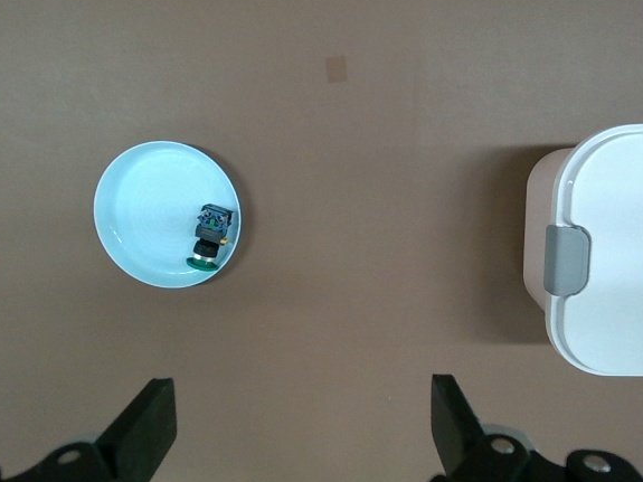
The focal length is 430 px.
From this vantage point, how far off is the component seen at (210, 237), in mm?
Maybe 526 millimeters.
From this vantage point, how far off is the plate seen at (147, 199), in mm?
Maybe 549 millimeters.
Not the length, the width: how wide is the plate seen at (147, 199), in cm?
Maybe 18.4 centimeters.
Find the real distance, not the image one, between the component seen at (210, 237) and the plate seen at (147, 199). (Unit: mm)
About 103 millimeters apart.
